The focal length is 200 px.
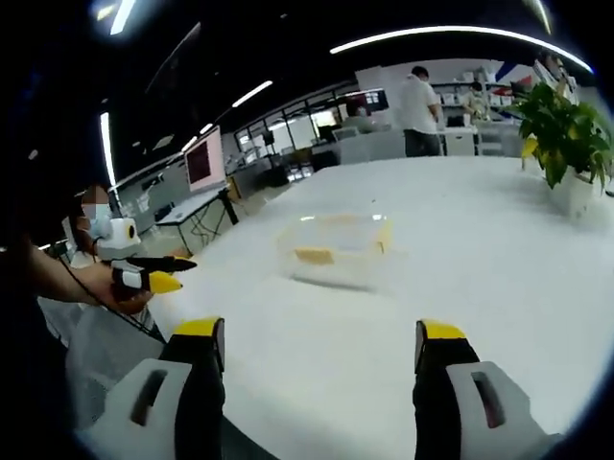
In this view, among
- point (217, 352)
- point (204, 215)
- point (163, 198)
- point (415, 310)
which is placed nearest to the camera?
point (217, 352)

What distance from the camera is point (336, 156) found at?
4320mm

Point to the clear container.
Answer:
(338, 250)

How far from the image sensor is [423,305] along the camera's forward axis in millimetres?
228

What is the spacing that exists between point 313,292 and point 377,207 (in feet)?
1.032

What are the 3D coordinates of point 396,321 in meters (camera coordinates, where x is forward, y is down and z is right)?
(0.222, 0.110, 0.101)

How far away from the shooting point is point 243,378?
200mm

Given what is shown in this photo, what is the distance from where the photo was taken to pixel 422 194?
522mm

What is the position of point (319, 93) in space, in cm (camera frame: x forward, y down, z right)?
(446.0, -368.3, 12.7)

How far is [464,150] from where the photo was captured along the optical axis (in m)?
2.090

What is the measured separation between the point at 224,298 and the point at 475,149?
3.187 m

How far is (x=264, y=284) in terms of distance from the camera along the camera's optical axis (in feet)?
1.210

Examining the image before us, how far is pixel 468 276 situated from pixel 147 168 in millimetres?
6113

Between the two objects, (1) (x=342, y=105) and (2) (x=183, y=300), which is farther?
(1) (x=342, y=105)

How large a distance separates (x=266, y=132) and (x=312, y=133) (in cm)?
122.0

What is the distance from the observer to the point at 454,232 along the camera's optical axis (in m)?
0.332

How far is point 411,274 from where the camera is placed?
11.16 inches

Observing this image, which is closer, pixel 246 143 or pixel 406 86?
pixel 406 86
